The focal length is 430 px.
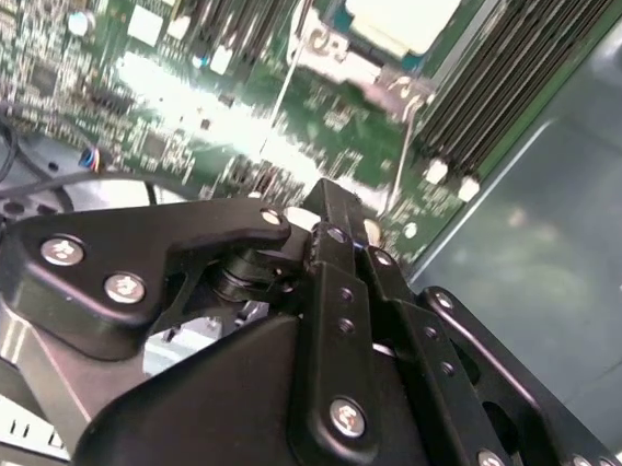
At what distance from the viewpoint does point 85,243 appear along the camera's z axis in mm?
72

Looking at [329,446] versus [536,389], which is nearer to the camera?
[329,446]

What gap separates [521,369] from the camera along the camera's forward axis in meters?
0.105

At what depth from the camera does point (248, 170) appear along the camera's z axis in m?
0.232

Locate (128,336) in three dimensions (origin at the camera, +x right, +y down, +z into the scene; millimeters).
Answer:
(-28, 16, 65)

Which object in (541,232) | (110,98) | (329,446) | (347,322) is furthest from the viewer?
(110,98)

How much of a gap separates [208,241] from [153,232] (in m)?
0.012

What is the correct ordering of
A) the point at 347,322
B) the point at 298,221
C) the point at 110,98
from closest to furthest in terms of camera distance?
the point at 347,322 → the point at 298,221 → the point at 110,98

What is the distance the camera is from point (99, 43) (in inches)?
7.78

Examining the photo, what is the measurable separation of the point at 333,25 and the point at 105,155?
13.5 centimetres

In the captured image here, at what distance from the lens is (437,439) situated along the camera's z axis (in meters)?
0.072

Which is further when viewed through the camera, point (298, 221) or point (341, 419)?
point (298, 221)

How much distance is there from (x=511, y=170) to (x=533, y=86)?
0.135ft

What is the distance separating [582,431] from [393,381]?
4.4 cm

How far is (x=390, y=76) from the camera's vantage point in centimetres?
20.4

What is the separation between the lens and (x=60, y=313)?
0.207 ft

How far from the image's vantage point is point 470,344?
0.108 meters

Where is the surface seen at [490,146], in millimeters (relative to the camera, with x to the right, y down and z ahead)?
(92, -45, 225)

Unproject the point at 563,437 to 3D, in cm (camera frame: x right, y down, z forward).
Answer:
(5.1, 4.1, 8.8)

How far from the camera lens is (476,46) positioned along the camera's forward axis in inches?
7.91

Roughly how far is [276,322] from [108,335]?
31 mm

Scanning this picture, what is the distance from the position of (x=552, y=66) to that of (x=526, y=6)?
0.032 meters

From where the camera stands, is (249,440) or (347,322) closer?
(249,440)
